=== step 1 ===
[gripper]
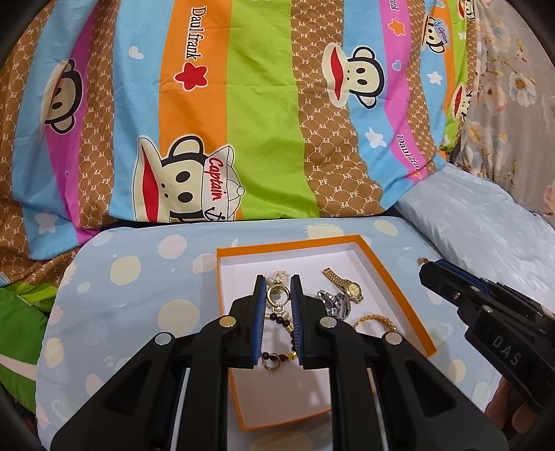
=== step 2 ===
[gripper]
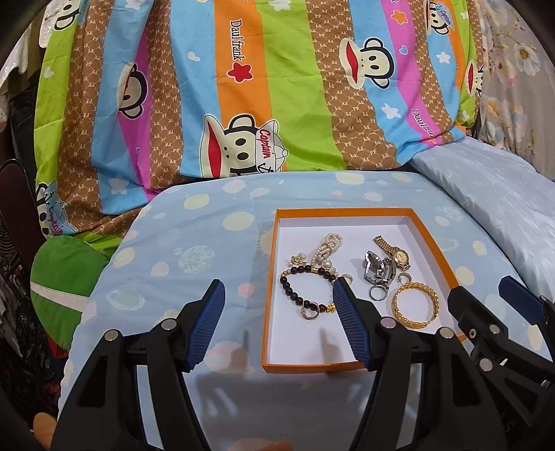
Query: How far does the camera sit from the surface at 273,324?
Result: 0.194 m
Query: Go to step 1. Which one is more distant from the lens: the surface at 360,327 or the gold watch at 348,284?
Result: the gold watch at 348,284
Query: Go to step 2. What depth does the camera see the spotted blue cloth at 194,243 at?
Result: 0.295 m
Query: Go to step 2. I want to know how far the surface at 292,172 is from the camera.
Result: 0.454 m
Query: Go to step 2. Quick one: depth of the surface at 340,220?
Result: 0.299 m
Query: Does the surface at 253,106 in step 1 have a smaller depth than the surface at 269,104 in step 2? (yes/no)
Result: yes
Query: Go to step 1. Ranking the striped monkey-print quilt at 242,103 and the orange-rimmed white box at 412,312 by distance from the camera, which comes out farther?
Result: the striped monkey-print quilt
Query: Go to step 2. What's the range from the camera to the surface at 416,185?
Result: 0.400 m
